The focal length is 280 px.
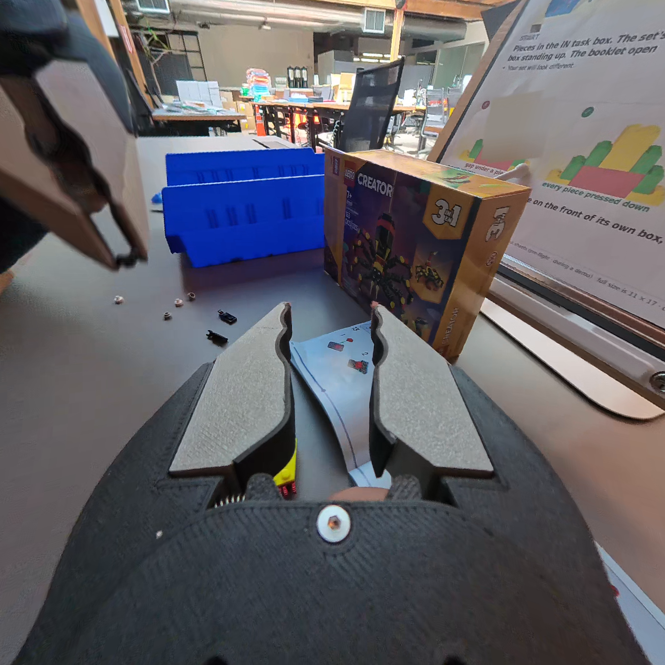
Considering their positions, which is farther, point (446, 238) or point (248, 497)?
point (446, 238)

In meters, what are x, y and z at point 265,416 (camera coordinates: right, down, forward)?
(-0.018, 0.022, 0.075)

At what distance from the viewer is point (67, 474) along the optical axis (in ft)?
0.565

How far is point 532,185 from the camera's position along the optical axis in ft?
0.719

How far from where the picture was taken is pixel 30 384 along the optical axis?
0.222 m

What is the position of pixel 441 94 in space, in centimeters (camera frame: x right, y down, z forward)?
(167.3, -366.3, 429.8)

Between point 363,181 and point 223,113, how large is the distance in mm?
2965

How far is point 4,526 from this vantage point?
0.151 meters

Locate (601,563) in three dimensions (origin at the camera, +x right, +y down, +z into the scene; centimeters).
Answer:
(4.7, 4.0, 4.9)

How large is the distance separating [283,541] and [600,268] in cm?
24.1

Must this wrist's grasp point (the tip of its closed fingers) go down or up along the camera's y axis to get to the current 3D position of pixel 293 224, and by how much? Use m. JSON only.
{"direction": "up", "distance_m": 0.133}

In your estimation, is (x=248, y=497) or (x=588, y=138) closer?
(x=248, y=497)

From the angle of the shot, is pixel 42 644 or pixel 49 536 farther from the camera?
pixel 49 536

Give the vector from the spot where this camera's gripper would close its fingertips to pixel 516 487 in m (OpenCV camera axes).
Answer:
(0.040, 0.047, -0.093)

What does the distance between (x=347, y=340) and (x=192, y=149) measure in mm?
1337

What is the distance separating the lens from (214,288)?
33.7cm

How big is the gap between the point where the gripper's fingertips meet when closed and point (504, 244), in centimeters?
12.9

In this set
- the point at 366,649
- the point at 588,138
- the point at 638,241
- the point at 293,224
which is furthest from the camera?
the point at 293,224

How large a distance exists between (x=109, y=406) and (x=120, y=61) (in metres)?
6.837

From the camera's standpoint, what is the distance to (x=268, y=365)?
0.093 metres

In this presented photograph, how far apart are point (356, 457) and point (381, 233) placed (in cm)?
17.7

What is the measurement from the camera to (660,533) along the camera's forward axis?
155mm

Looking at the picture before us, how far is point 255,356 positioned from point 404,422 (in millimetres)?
53

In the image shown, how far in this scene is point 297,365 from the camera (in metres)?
0.226

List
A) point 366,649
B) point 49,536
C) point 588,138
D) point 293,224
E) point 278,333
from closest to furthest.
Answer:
point 366,649 → point 278,333 → point 49,536 → point 588,138 → point 293,224

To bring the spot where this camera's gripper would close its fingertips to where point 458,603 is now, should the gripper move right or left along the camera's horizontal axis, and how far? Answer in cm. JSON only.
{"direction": "right", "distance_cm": 1.9}

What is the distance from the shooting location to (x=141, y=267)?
0.371 m
